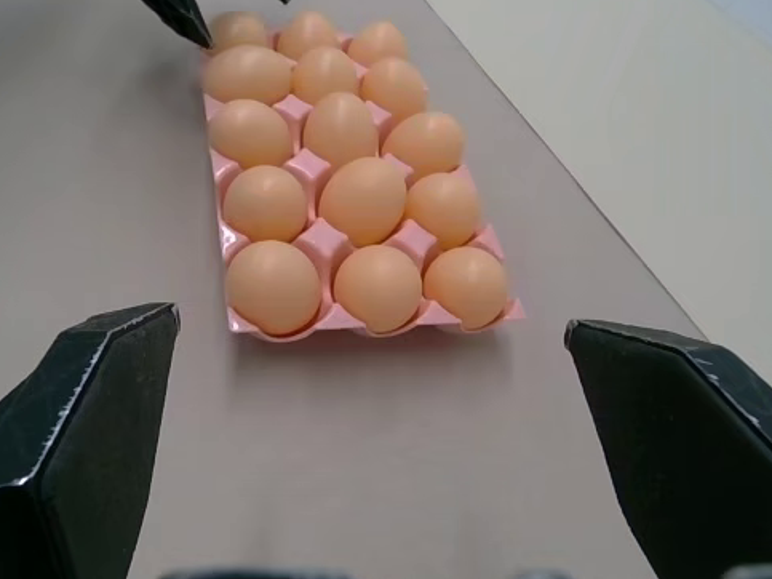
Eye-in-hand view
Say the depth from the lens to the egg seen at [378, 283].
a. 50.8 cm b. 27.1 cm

b

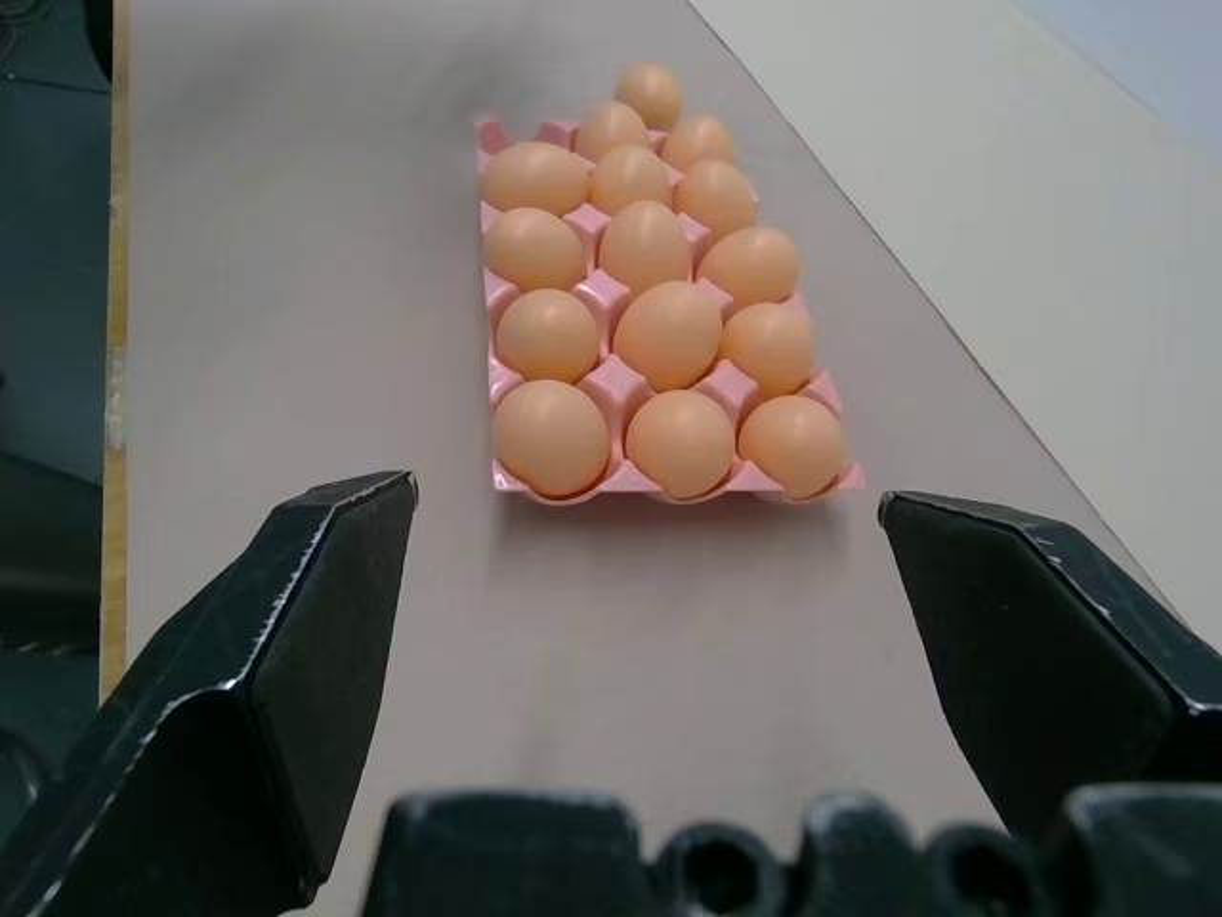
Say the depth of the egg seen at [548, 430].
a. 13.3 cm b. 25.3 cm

b

